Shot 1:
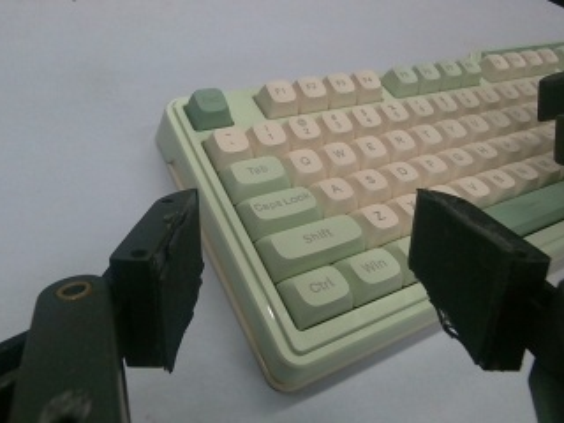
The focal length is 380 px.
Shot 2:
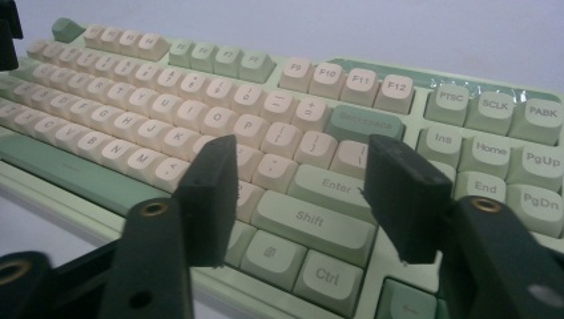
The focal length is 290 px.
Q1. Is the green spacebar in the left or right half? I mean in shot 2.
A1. left

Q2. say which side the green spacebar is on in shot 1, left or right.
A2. right

